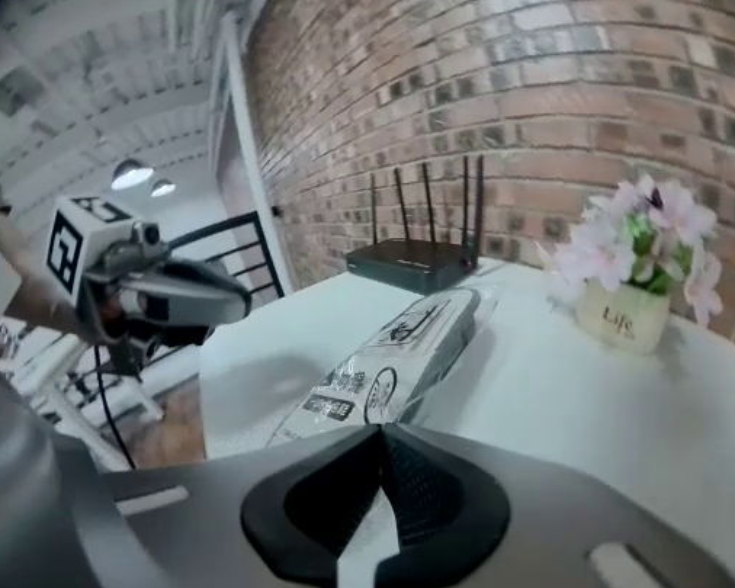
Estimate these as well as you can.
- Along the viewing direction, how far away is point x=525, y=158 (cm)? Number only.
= 34.0
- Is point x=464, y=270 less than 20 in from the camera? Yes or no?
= yes
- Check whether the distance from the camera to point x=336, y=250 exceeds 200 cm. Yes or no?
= no
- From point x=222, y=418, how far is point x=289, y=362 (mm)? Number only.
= 104
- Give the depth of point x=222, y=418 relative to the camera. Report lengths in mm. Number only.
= 194
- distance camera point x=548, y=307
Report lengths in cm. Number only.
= 27.6
